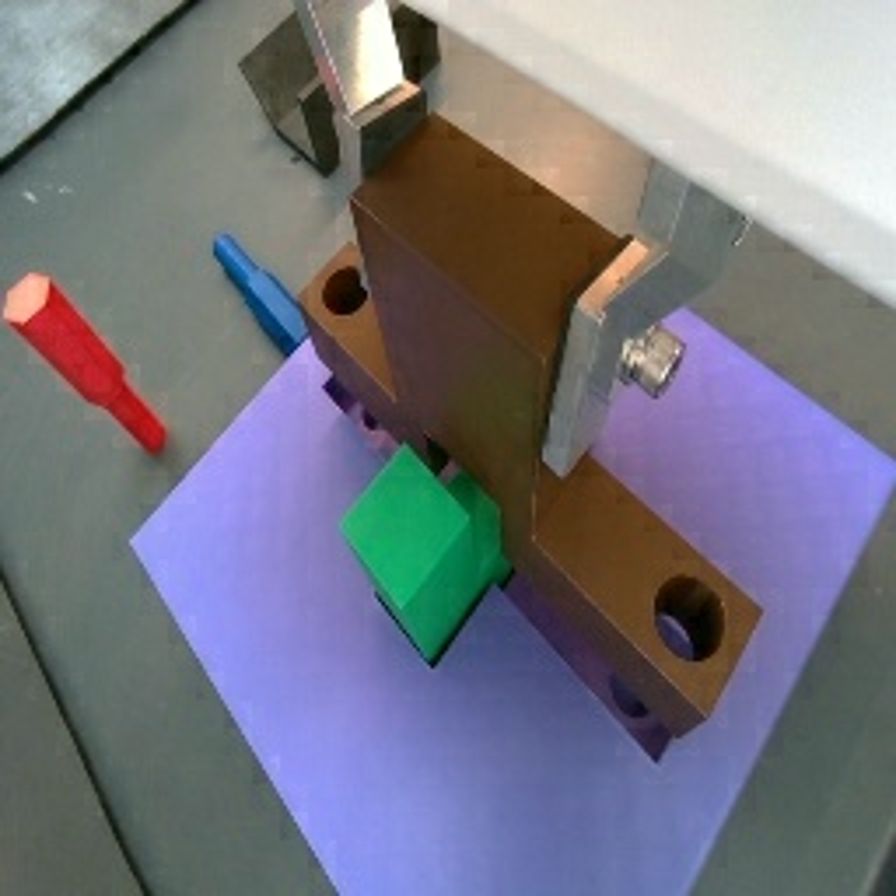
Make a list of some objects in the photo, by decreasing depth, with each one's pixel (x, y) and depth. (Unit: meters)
- dark gray block: [281, 75], 0.407 m
- red peg: [36, 309], 0.241 m
- purple square board: [491, 768], 0.195 m
- green block: [428, 547], 0.169 m

